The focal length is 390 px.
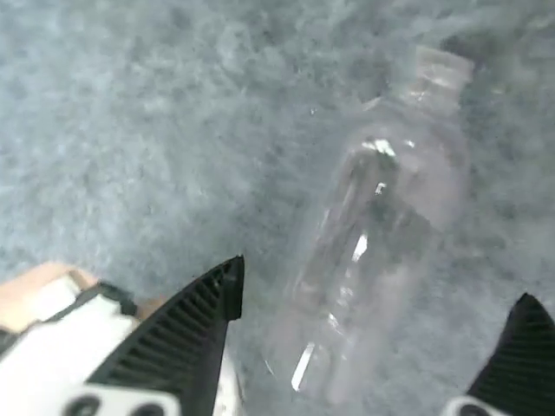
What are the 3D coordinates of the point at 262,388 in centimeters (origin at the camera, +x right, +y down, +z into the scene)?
(-1.1, 8.7, 19.0)

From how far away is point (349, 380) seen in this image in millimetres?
186

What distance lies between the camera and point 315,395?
0.190m

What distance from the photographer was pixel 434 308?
0.171 metres

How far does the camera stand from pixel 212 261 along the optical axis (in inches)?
6.56

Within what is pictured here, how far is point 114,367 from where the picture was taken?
3.32 inches

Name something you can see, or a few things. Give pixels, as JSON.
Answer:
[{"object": "clear bottle", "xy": [382, 235]}]

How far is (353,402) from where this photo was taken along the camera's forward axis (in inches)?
7.51

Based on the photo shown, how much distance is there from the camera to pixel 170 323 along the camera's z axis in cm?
10.0

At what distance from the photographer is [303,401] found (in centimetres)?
19.2
